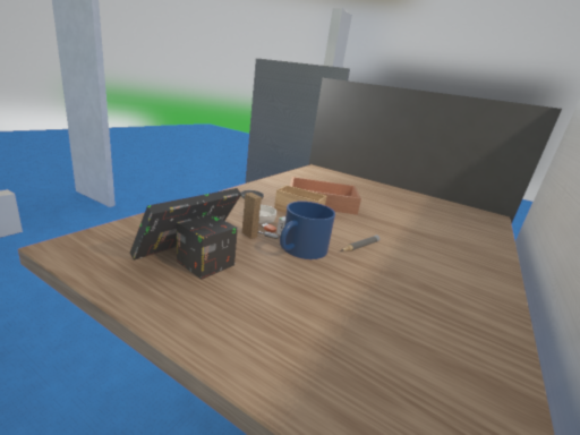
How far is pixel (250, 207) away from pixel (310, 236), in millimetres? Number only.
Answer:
128
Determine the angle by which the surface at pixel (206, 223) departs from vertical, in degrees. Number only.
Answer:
90
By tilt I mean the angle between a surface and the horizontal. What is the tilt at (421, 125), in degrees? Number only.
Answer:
90
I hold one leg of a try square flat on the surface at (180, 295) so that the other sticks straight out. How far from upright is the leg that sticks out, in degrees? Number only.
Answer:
0
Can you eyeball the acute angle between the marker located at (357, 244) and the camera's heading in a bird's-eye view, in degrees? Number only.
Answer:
46
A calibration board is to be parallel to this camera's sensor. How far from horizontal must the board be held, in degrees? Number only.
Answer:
68
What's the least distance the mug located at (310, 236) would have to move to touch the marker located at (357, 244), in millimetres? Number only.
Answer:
23
